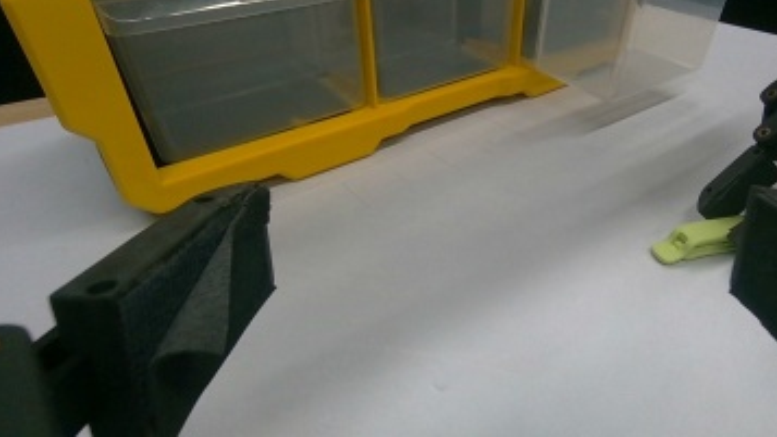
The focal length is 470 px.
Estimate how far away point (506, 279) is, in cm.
20.6
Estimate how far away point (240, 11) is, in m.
0.206
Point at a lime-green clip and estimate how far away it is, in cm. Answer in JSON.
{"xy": [697, 240], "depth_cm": 21.3}
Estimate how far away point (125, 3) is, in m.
0.183
